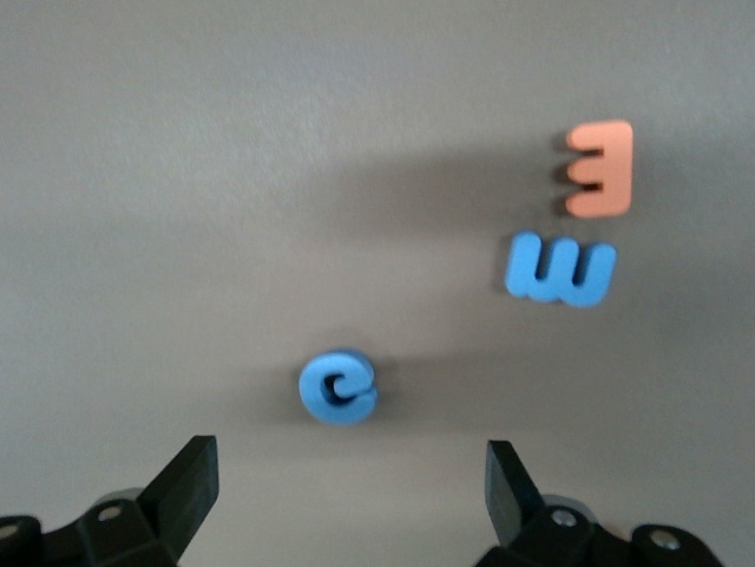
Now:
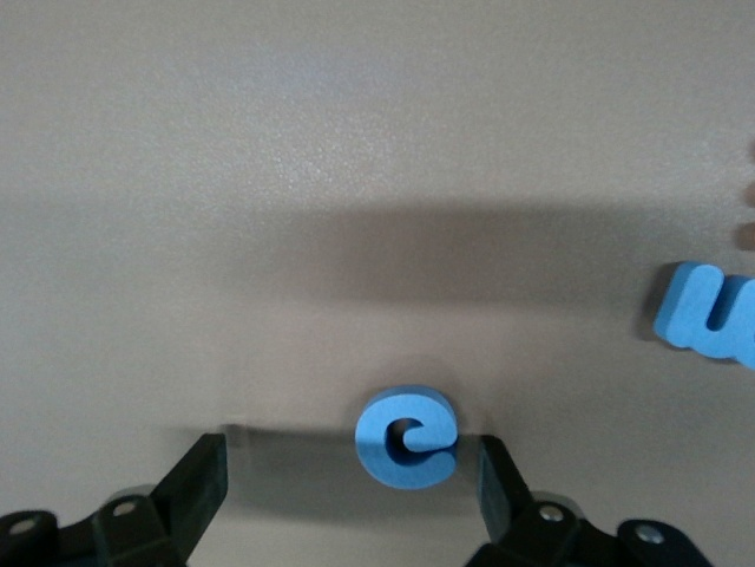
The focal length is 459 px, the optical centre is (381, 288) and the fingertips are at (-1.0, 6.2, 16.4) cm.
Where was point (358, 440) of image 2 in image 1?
[302, 393]
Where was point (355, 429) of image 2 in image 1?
[299, 385]
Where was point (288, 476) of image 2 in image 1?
[262, 428]
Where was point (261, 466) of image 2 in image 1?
[241, 424]
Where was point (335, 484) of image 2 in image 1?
[296, 429]
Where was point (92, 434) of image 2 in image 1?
[117, 421]
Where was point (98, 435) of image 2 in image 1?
[121, 421]
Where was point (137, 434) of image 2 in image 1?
[149, 416]
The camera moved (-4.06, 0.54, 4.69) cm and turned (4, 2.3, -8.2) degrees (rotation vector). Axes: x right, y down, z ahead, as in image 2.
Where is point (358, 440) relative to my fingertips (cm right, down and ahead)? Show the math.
Match in image 1: (302, 393)
Lens distortion: small
Without the rotation = (302, 393) rotated by (-4, -2.3, 8.2) degrees = (264, 414)
Disparity in x = 264 - 358 = -94 px
Pixels from centre = 264 - 381 = -117 px
Depth = (focal length * move right - pixels from centre * move ahead) / disparity = (459 * (-4.06) - (-117) * 4.69) / (-94) = (-1863.54 - (-548.73)) / (-94) = -1314.81 / (-94) = 14.0 cm
Right of the camera = (x - centre x) * depth / focal length = (358 - 381) * 14.0 / 459 = -0.7 cm
Down from the camera = (y - centre y) * depth / focal length = (440 - 288) * 14.0 / 459 = 4.6 cm
Offset = (right, down, depth) - fingertips = (-0.7, 4.6, 14.0) - (-1.0, 6.2, 16.4) = (0.3, -1.6, -2.4) cm
Between the fingers? no
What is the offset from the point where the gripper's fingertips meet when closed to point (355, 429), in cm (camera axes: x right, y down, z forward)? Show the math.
Match in image 1: (299, 385)
Lens distortion: small
Without the rotation = (299, 385) rotated by (-4, -2.3, 8.2) degrees = (263, 405)
Disparity in x = 263 - 355 = -92 px
Pixels from centre = 263 - 381 = -118 px
Depth = (focal length * move right - pixels from centre * move ahead) / disparity = (459 * (-4.06) - (-118) * 4.69) / (-92) = (-1863.54 - (-553.42)) / (-92) = -1310.12 / (-92) = 14.2 cm
Right of the camera = (x - centre x) * depth / focal length = (355 - 381) * 14.2 / 459 = -0.8 cm
Down from the camera = (y - centre y) * depth / focal length = (429 - 288) * 14.2 / 459 = 4.4 cm
Offset = (right, down, depth) - fingertips = (-0.8, 4.4, 14.2) - (-1.0, 6.2, 16.4) = (0.2, -1.8, -2.2) cm
Between the fingers? no
